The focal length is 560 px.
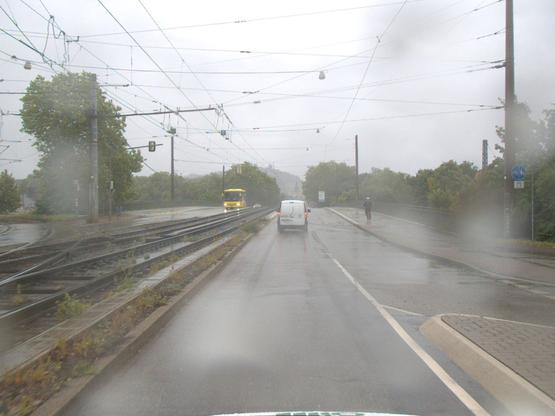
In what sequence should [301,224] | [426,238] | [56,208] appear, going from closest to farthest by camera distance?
[426,238] → [301,224] → [56,208]

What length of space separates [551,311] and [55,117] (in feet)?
177

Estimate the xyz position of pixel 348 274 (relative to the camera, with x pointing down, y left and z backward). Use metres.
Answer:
(1.46, -1.64, -12.99)

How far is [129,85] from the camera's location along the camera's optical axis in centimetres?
2139

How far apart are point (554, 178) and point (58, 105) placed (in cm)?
5314

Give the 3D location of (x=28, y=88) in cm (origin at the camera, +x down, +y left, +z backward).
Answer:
(-1140, 2491, -5670)

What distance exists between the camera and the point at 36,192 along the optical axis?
201 ft

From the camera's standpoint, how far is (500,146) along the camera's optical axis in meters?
29.5

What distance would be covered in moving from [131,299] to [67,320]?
1.39m

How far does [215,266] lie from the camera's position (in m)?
13.0

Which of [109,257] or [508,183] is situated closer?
[109,257]

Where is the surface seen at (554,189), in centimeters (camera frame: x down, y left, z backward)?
(-72, -1102, -2203)

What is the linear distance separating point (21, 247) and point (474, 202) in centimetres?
1998

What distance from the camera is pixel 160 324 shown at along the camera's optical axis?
22.7 feet

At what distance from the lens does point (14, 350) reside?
515 centimetres

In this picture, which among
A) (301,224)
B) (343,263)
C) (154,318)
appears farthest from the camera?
(301,224)

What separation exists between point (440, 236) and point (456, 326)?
65.4 feet

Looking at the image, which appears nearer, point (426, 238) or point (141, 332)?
point (141, 332)

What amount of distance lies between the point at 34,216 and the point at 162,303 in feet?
181

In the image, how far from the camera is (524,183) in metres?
25.3

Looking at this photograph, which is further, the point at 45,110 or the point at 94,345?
the point at 45,110

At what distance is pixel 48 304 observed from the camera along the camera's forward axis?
25.4 ft

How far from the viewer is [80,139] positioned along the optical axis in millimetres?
62142
